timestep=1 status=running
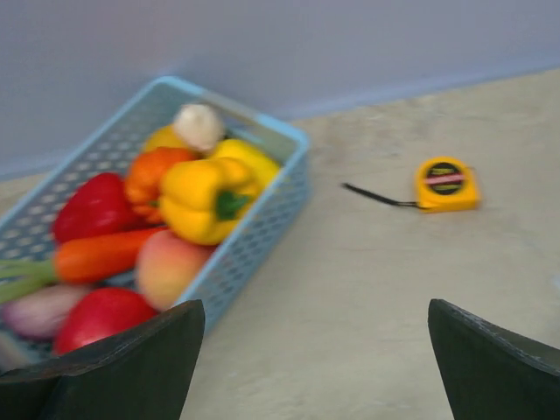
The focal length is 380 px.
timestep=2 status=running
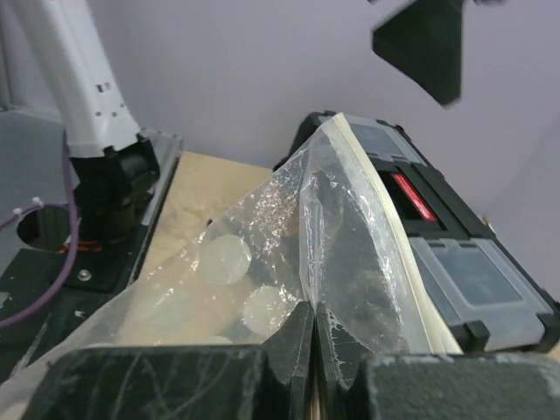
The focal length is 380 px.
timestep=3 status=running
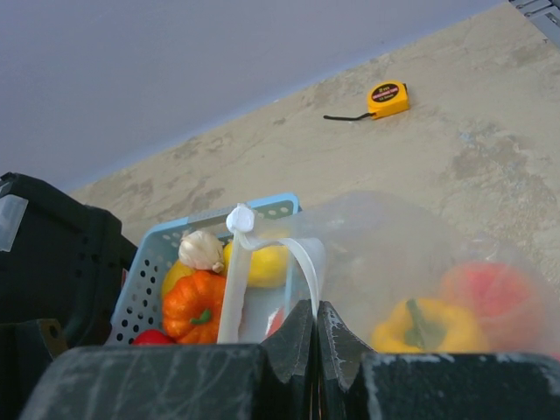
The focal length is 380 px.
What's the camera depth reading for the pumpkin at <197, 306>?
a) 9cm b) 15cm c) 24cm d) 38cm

d

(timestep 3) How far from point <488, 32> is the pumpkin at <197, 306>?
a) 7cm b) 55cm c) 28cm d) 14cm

b

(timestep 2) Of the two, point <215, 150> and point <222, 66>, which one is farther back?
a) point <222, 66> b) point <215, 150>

b

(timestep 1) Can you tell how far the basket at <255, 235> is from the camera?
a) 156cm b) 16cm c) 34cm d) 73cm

c

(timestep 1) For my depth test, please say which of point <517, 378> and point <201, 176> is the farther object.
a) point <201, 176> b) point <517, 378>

a

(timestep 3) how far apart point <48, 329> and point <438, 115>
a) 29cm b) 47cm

b

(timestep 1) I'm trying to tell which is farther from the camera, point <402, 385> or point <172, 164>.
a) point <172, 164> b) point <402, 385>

a

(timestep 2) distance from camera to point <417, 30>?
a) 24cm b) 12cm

a

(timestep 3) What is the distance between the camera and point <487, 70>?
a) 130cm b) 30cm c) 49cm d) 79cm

c

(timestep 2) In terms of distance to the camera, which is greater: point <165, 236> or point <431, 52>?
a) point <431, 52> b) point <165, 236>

b

